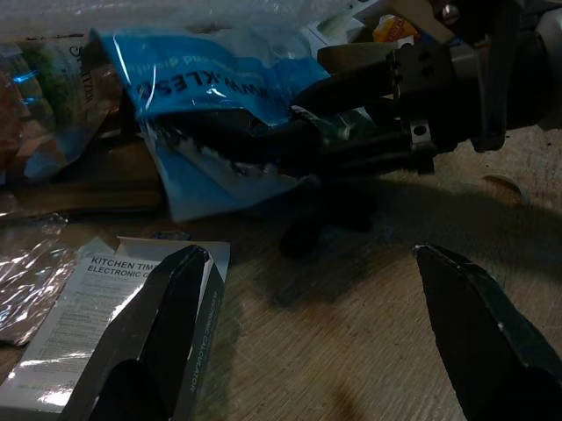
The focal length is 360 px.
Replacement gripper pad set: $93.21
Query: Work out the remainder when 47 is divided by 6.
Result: 5
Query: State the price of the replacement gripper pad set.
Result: $93.21
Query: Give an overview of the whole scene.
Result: A dimly lit, cluttered wooden surface holds plastic packaging and a printed box. A dark robotic gripper reaches in from the upper right towards a blue and white plastic bag. Two more dark gripper fingers show at the bottom of the view.
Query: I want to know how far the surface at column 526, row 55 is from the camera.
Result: approximately 162 millimetres
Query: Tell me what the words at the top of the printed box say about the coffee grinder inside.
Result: It says kitchen timer, not coffee grinder.
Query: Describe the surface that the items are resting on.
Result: The items are resting on a brown, wood-like surface with some worn marks.
